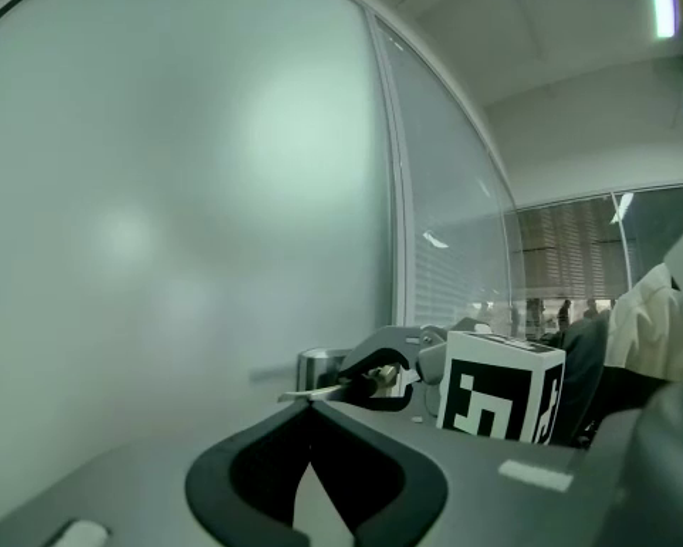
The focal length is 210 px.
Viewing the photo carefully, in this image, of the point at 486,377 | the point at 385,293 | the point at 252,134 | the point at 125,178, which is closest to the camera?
the point at 486,377

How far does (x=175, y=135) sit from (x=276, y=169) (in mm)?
129

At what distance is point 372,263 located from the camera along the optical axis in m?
0.353

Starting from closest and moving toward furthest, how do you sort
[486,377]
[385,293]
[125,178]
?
[486,377] → [125,178] → [385,293]

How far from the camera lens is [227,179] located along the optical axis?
0.718 ft

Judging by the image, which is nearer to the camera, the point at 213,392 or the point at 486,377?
the point at 486,377

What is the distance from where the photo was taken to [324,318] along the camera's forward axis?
282 mm

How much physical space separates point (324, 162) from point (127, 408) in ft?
1.311

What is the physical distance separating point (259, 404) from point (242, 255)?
0.174 meters

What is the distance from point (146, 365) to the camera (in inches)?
5.55

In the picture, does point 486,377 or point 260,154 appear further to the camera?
point 260,154

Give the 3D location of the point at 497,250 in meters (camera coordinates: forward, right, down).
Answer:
(0.837, 0.662, -0.110)

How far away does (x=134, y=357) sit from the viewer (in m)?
0.134

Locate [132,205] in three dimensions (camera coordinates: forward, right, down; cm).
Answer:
(15.0, -19.9, -7.5)

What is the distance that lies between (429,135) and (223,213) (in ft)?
1.932

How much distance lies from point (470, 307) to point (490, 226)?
440mm

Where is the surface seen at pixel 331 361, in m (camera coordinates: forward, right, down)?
(0.242, -0.010, 0.105)

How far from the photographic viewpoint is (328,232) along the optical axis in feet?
0.999

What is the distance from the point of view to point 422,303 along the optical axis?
400 millimetres

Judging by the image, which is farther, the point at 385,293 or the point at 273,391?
the point at 385,293

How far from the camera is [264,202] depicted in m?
0.246

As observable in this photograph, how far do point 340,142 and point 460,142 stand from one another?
2.250 feet

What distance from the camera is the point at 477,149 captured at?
0.926 meters
